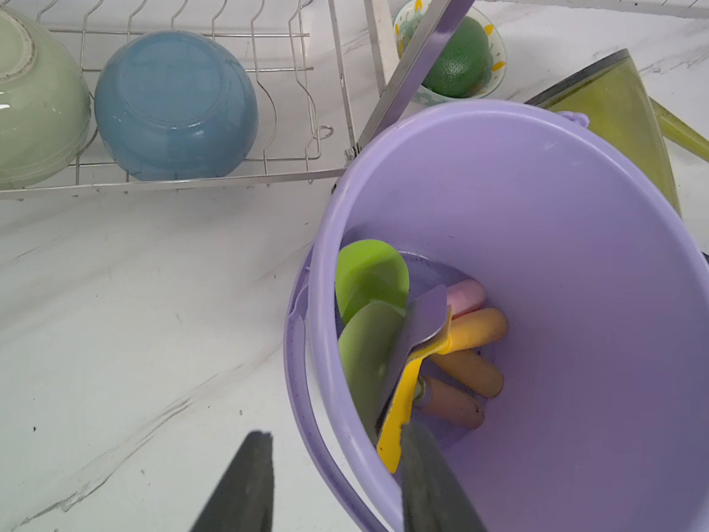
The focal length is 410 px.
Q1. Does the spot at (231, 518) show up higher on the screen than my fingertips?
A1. no

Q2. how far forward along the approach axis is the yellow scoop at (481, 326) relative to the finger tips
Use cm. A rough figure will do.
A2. 18 cm

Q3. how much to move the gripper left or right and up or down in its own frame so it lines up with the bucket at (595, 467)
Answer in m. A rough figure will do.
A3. 0.15 m right, 0.13 m down

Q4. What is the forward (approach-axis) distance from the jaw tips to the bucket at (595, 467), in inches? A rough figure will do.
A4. 3 in

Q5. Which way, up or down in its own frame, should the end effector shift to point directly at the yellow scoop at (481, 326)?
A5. down

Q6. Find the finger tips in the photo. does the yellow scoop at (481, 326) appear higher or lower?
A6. higher

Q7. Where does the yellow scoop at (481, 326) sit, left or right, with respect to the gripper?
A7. right

